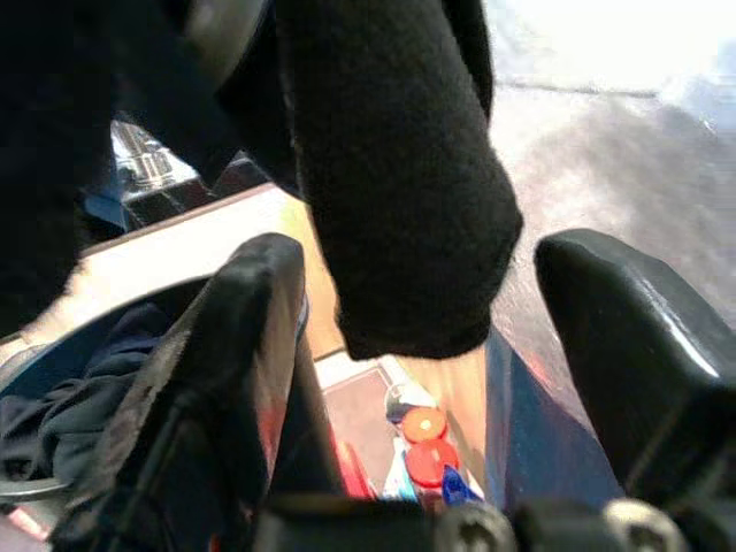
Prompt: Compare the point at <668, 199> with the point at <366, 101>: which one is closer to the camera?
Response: point at <366, 101>

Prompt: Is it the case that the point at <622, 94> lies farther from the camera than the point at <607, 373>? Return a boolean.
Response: true

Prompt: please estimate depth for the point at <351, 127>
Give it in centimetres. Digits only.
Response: 7.1

